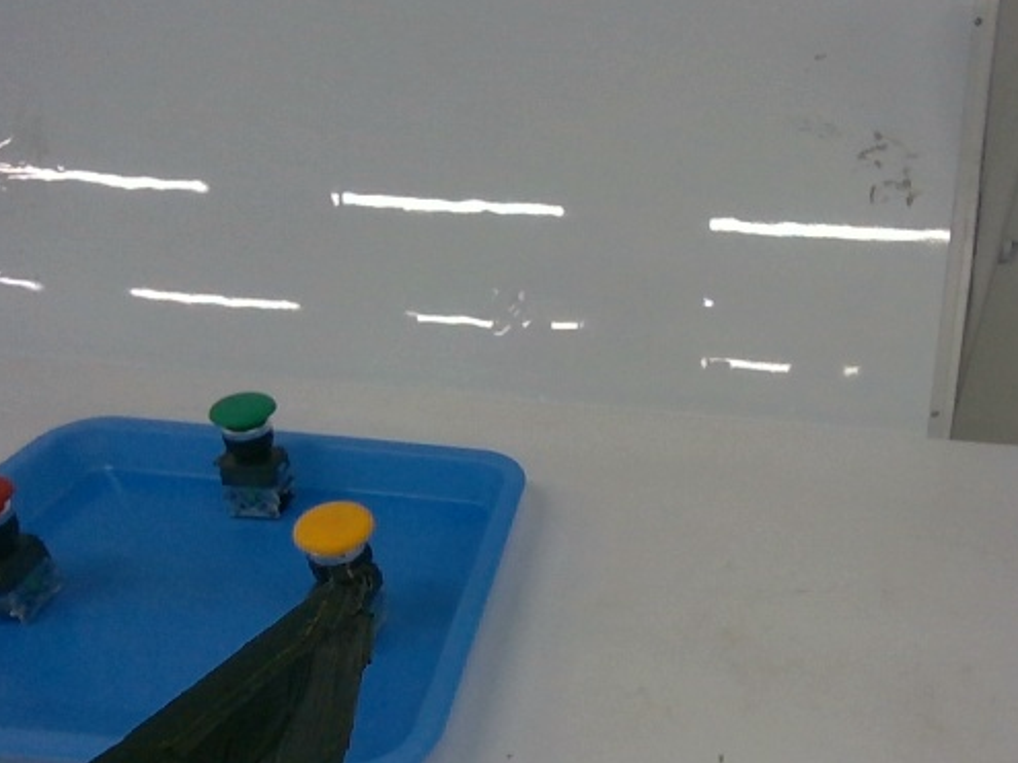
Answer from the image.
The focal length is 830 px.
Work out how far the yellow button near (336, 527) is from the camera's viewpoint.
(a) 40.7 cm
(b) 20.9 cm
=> (a)
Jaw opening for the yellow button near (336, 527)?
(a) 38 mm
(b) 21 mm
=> (a)
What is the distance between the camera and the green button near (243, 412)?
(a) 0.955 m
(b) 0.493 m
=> (b)
